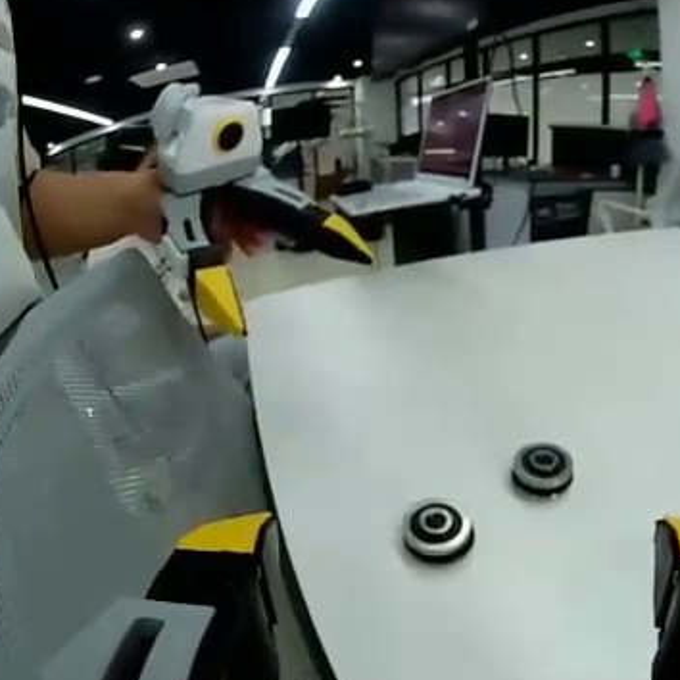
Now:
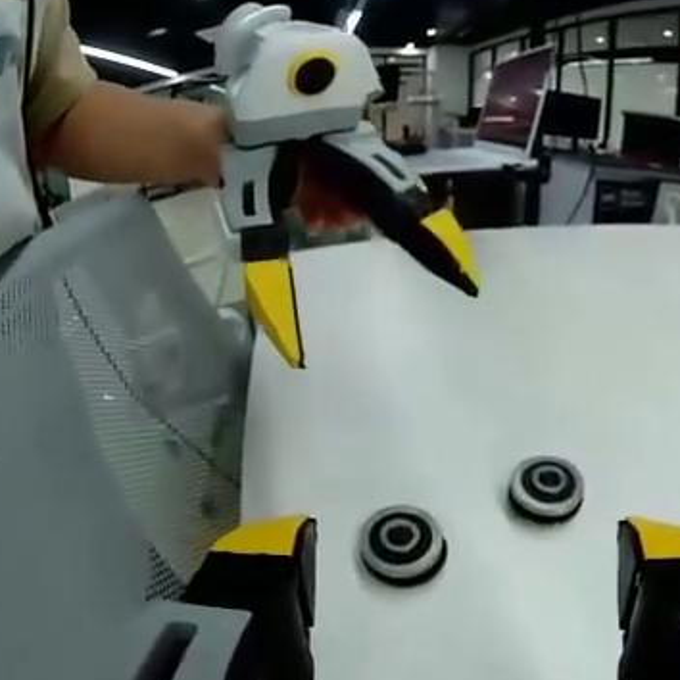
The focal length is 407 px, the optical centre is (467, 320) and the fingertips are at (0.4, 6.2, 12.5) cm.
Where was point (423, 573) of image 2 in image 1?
[458, 550]
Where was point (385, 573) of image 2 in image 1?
[426, 553]
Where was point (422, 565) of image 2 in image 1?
[456, 543]
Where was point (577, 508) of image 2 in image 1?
[569, 480]
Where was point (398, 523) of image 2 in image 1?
[433, 511]
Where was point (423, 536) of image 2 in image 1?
[454, 519]
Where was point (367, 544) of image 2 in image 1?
[409, 530]
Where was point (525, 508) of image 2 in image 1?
[527, 485]
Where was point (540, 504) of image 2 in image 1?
[540, 480]
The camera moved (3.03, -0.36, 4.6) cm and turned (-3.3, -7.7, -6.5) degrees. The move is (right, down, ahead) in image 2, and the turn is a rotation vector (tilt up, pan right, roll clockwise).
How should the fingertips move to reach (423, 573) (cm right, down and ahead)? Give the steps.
Match in image 1: (458, 550)
Lens distortion: large, but it mostly cancels out here
With the camera's turn undone = (458, 550) rotated by (3.3, 7.7, 6.5) degrees = (488, 521)
Parallax in x = 488 - 423 = 65 px
Pixels from centre = 488 - 467 = 21 px
Depth = (focal length * move right - pixels from centre * move ahead) / parallax = (407 * 3.03 - 21 * 4.6) / 65 = (1233.21 - 96.6) / 65 = 1136.61 / 65 = 17.5 cm
Right of the camera ≈ -2.2 cm
Down from the camera ≈ 12.7 cm
Offset = (right, down, depth) - fingertips = (-2.2, 12.7, 17.5) - (0.4, 6.2, 12.5) = (-2.6, 6.5, 5.0) cm
Between the fingers? no
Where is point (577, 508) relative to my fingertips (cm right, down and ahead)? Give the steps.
Match in image 1: (569, 480)
Lens distortion: too large to triangulate
Depth ≈ 20.3 cm
Right of the camera ≈ 6.1 cm
Down from the camera ≈ 10.4 cm
Offset = (right, down, depth) - fingertips = (6.1, 10.4, 20.3) - (0.4, 6.2, 12.5) = (5.7, 4.2, 7.8) cm
Between the fingers? no
